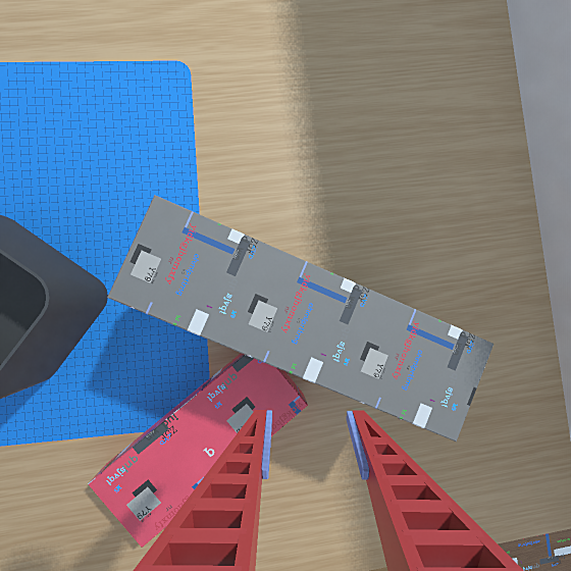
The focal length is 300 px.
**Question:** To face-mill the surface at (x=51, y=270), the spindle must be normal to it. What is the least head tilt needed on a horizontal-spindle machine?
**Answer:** 0 degrees

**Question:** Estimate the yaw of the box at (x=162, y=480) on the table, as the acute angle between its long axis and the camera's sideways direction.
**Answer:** 39 degrees

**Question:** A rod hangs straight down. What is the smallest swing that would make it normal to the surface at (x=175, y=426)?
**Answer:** 0 degrees

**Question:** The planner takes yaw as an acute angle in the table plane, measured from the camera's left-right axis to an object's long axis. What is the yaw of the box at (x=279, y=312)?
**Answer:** 23 degrees

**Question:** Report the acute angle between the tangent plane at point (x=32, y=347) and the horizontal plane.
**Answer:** 90 degrees

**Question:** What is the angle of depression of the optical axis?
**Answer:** 86 degrees

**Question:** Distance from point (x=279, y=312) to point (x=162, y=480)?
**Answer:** 8 inches

